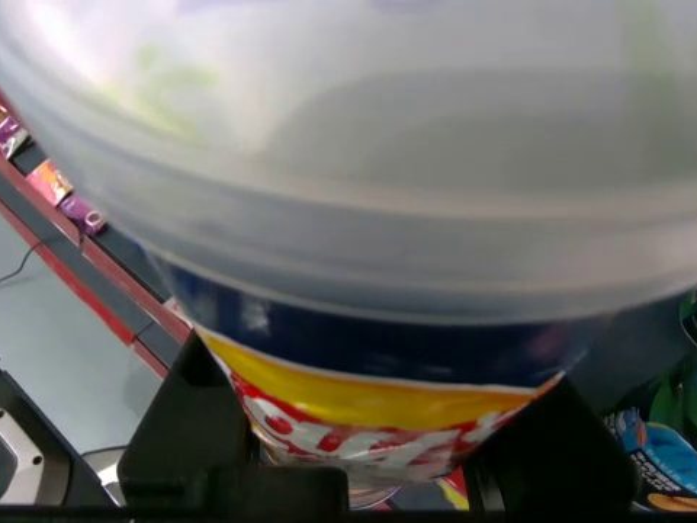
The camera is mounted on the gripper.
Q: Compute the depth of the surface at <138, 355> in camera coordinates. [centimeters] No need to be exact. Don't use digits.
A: one hundred sixteen centimetres
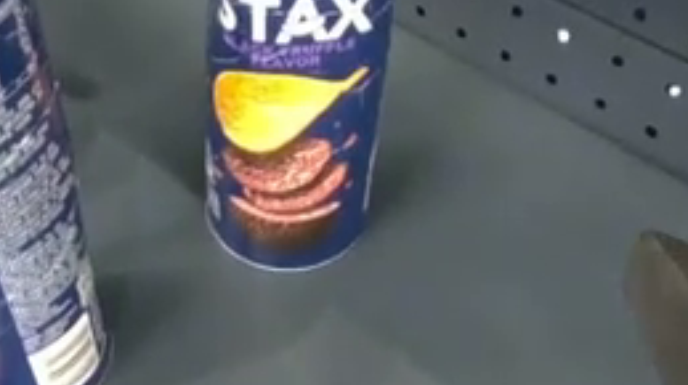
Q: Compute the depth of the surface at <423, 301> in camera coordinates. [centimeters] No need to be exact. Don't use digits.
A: thirty-three centimetres
